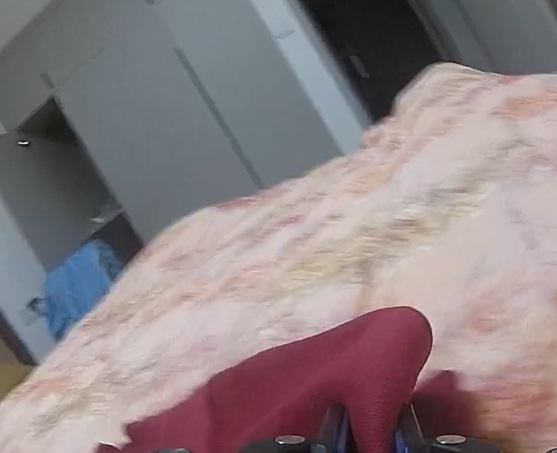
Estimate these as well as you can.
<question>does the spot at pixel x=413, y=183 exceed 0.3 m in distance from the camera
Return JSON.</question>
<answer>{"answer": true}</answer>
<question>Give the depth of the spot at pixel x=134, y=120 relative to the camera. [metres] Return JSON.</question>
<answer>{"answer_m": 3.13}</answer>
<question>What's the distance to the spot at pixel x=128, y=67 from the camera position? [metres] Return JSON.</question>
<answer>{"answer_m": 3.06}</answer>
